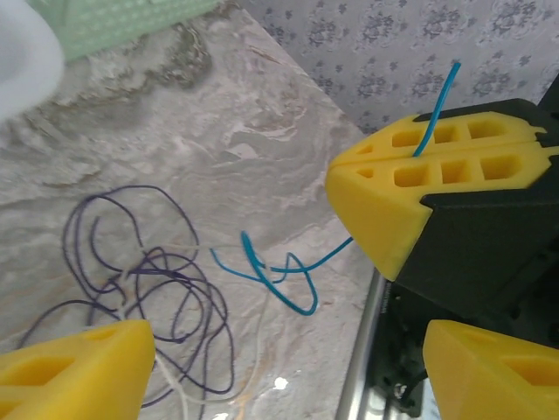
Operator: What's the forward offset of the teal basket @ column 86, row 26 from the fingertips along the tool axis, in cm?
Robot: 21.9 centimeters
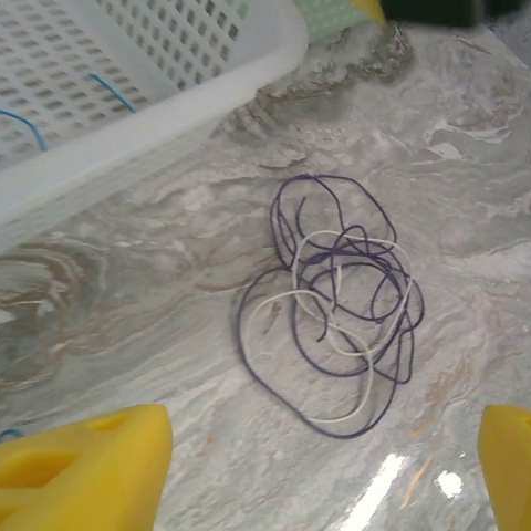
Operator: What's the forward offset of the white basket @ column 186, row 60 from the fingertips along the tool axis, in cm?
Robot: 23.6 centimeters
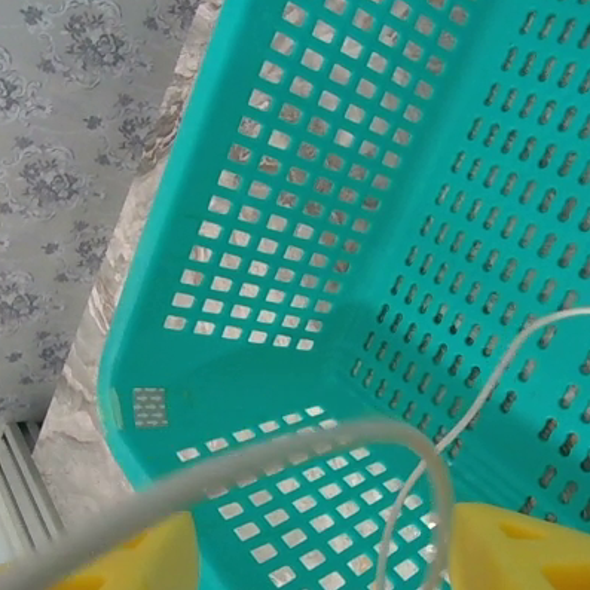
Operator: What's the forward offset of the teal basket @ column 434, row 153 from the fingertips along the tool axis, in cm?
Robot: 19.4 centimeters
